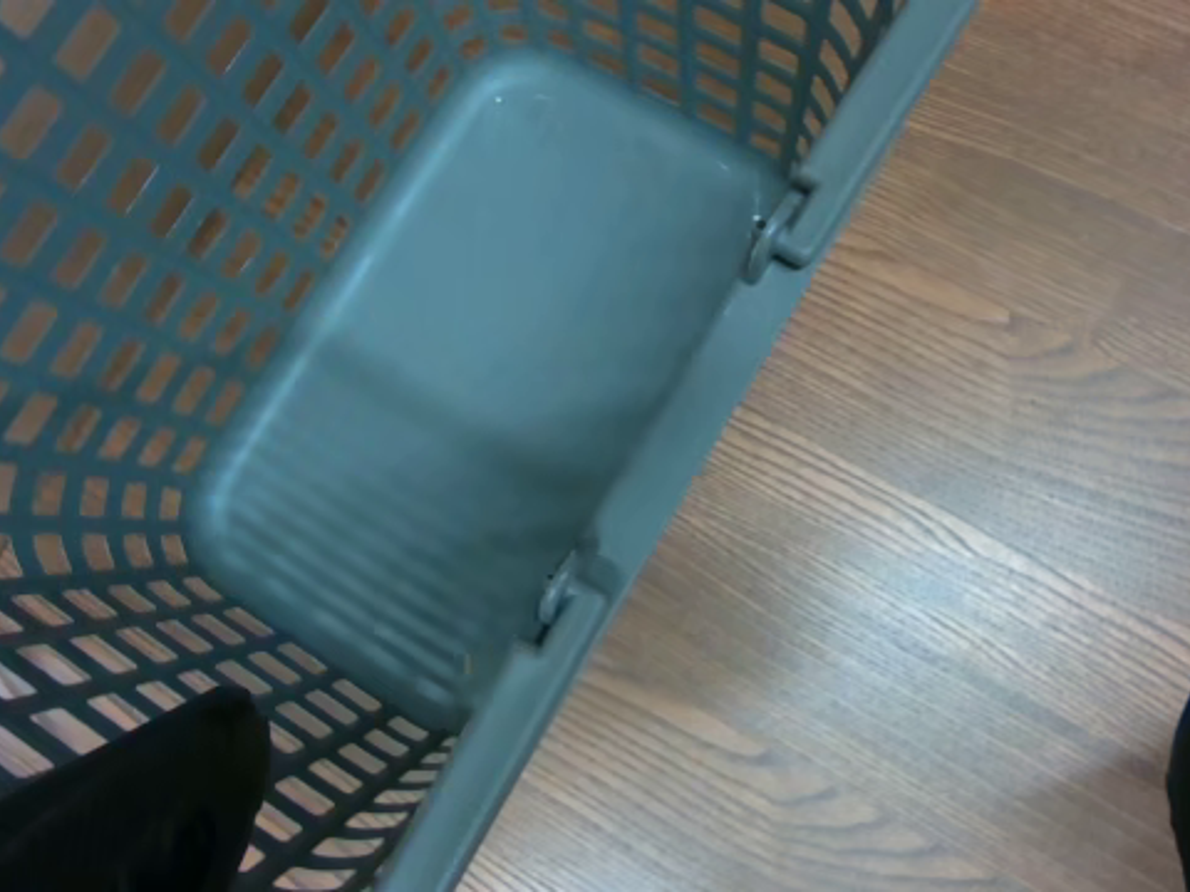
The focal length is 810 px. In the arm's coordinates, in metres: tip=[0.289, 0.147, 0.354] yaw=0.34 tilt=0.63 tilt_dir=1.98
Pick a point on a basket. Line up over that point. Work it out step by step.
Basket: pixel (358, 258)
Spot straight below the gripper: (725, 620)
Offset right in the image ≈ -0.214 m
Offset up in the image ≈ 0.206 m
Image right, in the arm's axes = (cos(yaw), sin(yaw)) = (cos(0.34), sin(0.34)) = (0.943, 0.333)
Image up, in the arm's axes = (-sin(yaw), cos(yaw)) = (-0.333, 0.943)
Move = offset right × image right + offset up × image up = -0.214 × (0.943, 0.333) + 0.206 × (-0.333, 0.943) = (-0.270, 0.123) m
Target = tip + move = (0.289, 0.147) + (-0.270, 0.123) = (0.019, 0.270) m
Distance to move = √((-0.270)² + 0.123²) = 0.297 m
Lined up before moving (within 0.02 m)? 0.297 ≥ 0.02, so no
